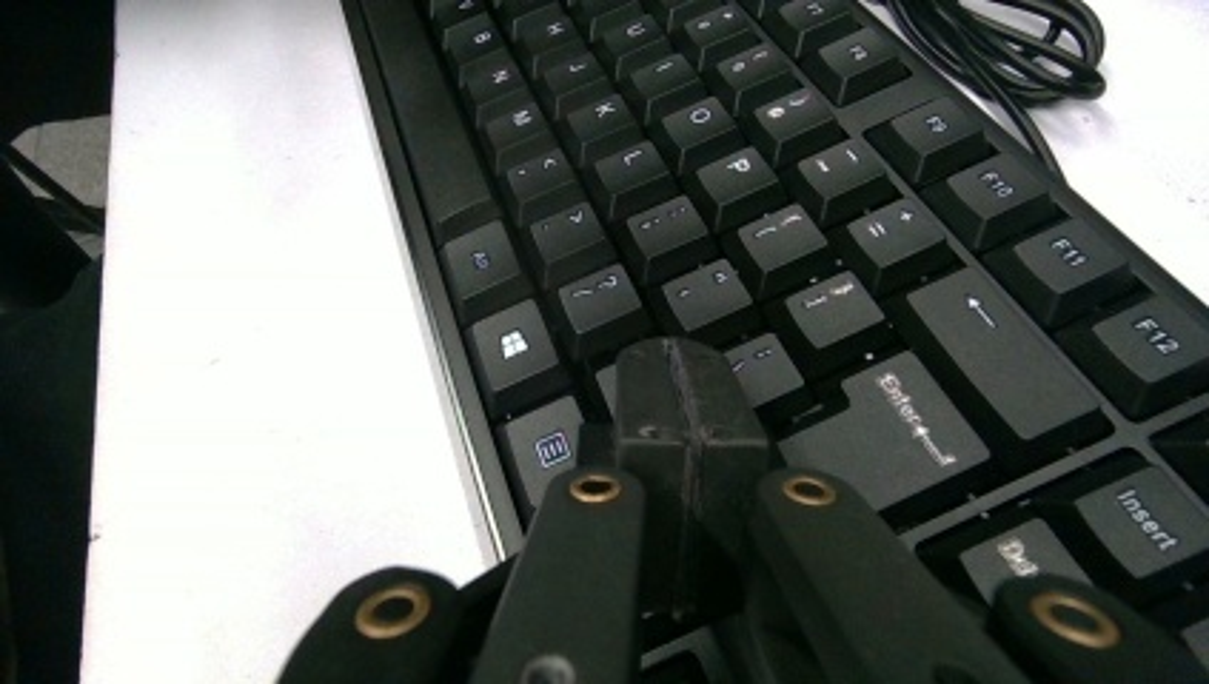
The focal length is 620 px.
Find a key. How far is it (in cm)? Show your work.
Pixel: (714, 172)
Edges: (700, 207), (772, 171)
Size in the image = sqrt((772 - 700)**2 + (207 - 171)**2) = 80 px
True size ~ 1.7 cm
Distance = focal length * true size / size in the image = 620 * 1.7 / 80 = 13.2 cm
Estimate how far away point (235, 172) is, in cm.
19.5
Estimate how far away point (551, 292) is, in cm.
13.0
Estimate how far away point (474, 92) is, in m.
0.165
